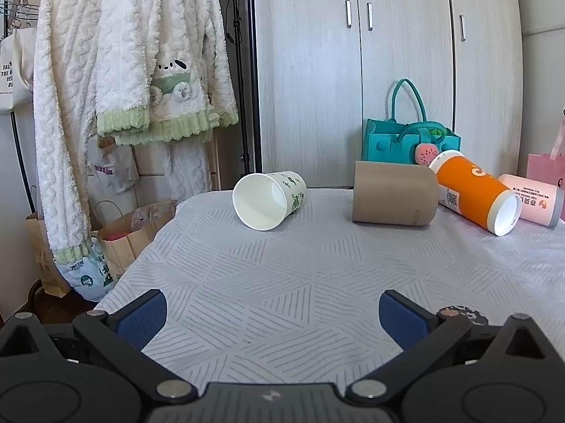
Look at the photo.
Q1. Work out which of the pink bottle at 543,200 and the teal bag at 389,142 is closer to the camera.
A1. pink bottle

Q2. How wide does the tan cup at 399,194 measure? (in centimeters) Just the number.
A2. 7.2

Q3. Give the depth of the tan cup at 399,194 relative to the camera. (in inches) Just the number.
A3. 14.2

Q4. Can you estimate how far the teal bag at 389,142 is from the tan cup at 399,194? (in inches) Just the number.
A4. 22.4

